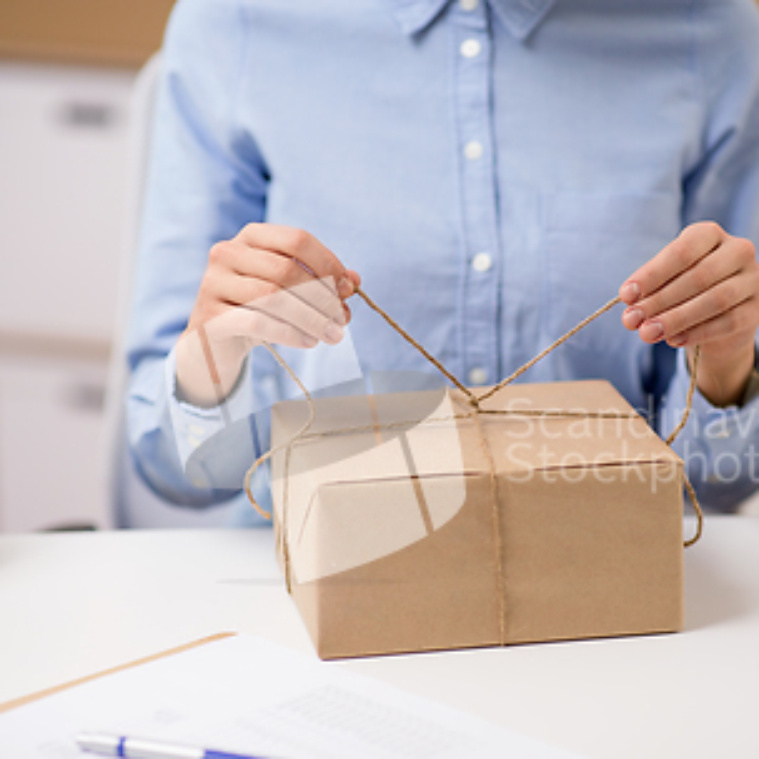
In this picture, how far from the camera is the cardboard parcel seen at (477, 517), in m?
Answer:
0.858 meters
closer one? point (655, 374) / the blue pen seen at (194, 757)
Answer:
the blue pen seen at (194, 757)
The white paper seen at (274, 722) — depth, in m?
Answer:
0.800 meters
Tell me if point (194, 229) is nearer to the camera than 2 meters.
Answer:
yes
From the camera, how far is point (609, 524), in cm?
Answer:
87.2 centimeters
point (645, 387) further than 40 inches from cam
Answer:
yes
